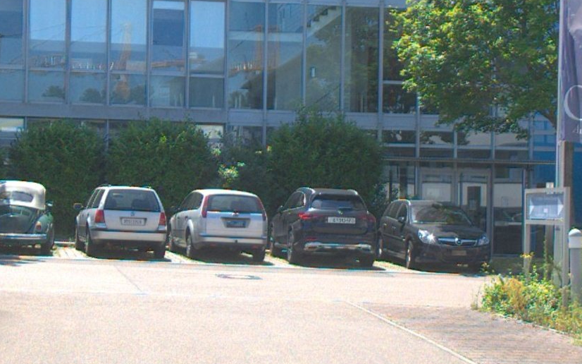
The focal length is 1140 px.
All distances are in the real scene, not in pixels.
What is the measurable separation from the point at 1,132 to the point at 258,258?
1120 centimetres

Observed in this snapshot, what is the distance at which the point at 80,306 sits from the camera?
46.9 feet

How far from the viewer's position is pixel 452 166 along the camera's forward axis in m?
40.5

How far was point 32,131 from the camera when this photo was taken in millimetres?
30454

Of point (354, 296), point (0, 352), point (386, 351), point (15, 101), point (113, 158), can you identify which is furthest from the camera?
point (15, 101)

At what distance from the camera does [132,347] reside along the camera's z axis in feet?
35.8

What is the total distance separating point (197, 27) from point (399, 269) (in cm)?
1286

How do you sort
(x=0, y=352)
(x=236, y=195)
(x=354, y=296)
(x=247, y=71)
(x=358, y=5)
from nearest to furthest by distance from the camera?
1. (x=0, y=352)
2. (x=354, y=296)
3. (x=236, y=195)
4. (x=358, y=5)
5. (x=247, y=71)

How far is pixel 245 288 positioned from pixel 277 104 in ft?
62.1

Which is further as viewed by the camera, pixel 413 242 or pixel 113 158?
pixel 113 158

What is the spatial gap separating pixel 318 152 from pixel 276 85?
6.93m

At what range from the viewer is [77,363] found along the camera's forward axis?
983cm

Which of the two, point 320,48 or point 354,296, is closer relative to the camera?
point 354,296

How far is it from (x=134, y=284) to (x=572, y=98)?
717 cm

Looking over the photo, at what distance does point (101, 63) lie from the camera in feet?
111

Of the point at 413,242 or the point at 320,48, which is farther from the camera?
the point at 320,48

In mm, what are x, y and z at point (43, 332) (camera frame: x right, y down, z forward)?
(-2591, 1504, 11771)

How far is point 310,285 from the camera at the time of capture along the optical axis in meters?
19.9

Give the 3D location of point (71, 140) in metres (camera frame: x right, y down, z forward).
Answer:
(-5.89, -1.05, 30.23)

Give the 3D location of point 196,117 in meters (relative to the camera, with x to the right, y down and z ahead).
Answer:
(-2.85, -1.85, 34.27)

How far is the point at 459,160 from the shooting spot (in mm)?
34217

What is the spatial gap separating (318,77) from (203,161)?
7749 mm

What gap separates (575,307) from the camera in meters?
14.4
